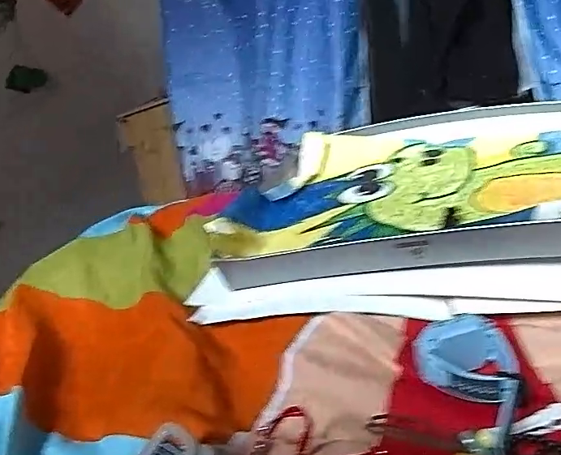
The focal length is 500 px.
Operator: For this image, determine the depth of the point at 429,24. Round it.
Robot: Roughly 110 centimetres.
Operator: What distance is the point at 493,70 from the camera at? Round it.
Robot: Roughly 115 centimetres.
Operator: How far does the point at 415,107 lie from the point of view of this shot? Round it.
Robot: Roughly 120 centimetres.
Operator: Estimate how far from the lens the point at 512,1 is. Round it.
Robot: Roughly 108 centimetres.
